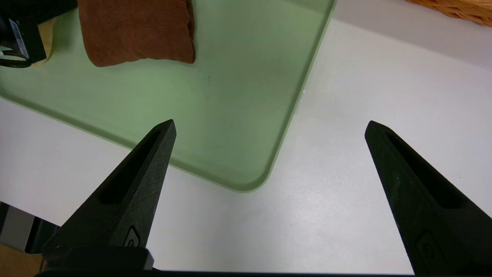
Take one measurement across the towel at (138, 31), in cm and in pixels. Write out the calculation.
True size ≈ 11.7 cm
Opposite edges: (82, 33), (194, 30)
Apparent size = √((194 - 82)² + (33 - 30)²) = 112 px
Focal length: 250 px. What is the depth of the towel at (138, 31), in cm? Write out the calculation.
Depth = focal length × true size / apparent size = 250 × 11.7 / 112 = 26.1 cm
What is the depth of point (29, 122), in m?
0.328
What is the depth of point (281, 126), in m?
0.298
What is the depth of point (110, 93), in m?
0.314
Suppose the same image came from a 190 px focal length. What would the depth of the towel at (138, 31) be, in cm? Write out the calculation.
Depth = focal length × true size / apparent size = 190 × 11.7 / 112 = 19.8 cm
